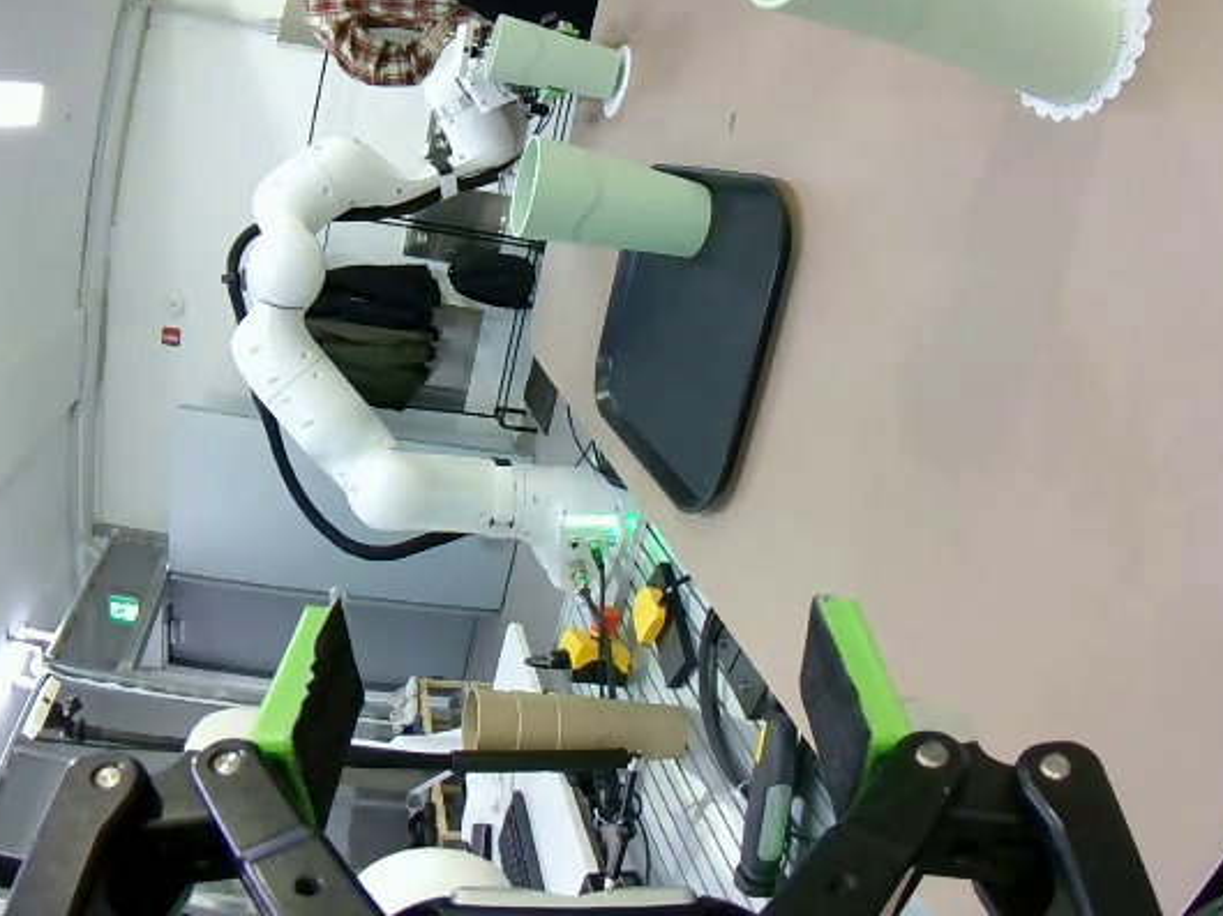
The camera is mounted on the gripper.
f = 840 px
**How wide does the hand have to open to take the placed cup seen at (578,194)?**
About 7.3 cm.

